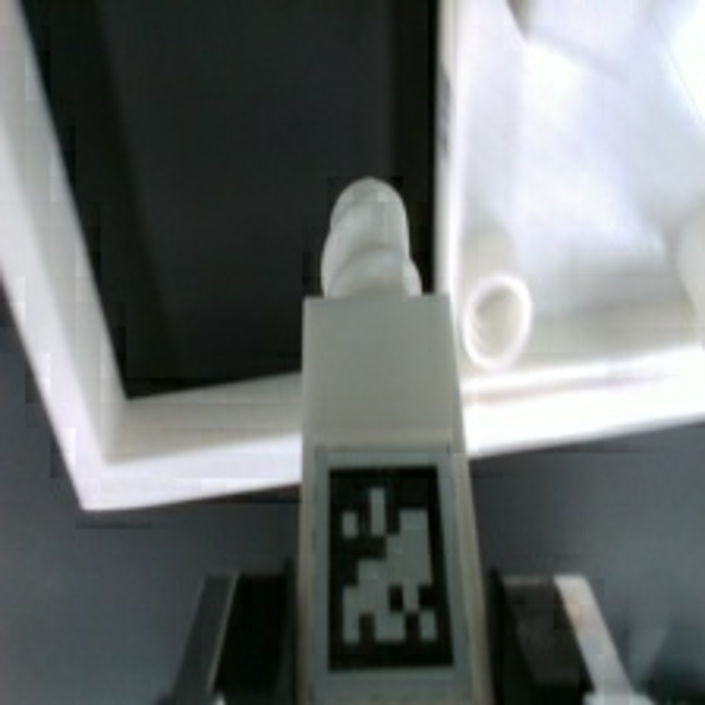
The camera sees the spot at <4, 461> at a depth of 308 mm.
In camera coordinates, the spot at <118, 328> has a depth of 275 mm.
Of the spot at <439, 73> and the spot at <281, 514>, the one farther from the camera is the spot at <281, 514>.
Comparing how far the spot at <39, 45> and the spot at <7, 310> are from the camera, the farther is the spot at <7, 310>.
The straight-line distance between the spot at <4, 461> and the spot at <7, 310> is 71 mm.
